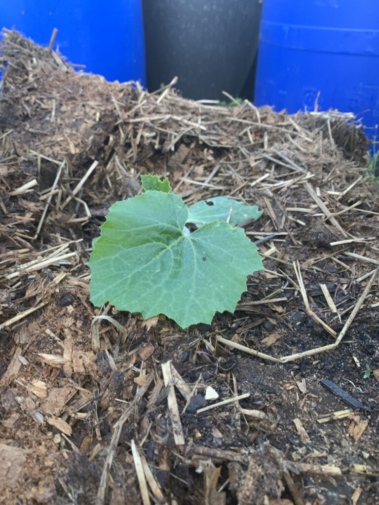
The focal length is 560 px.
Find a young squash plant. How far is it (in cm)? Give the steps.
Location: (172, 255)
Endpoints: (90, 260), (257, 251)
Size in pixels = sqrt((257 - 90)^2 + (260 - 251)^2) = 167 px
True size: about 9.0 cm
Depth = focal length * true size / size in pixels = 560 * 9.0 / 167 = 30.2 cm
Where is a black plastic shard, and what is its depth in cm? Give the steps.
Location: (342, 394)
Endpoints: (322, 380), (362, 408)
Size in pixels = sqrt((362 - 322)^2 + (408 - 380)^2) = 49 px
True size: about 2.4 cm
Depth = focal length * true size / size in pixels = 560 * 2.4 / 49 = 27.4 cm
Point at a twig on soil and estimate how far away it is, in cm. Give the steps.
Location: (172, 407)
Endpoints: (166, 362), (182, 451)
Size in pixels = sqrt((182 - 166)^2 + (451 - 362)^2) = 90 px
True size: about 4.1 cm
Depth = focal length * true size / size in pixels = 560 * 4.1 / 90 = 25.5 cm
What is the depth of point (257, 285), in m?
0.324
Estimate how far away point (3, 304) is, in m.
0.302
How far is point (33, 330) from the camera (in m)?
0.299
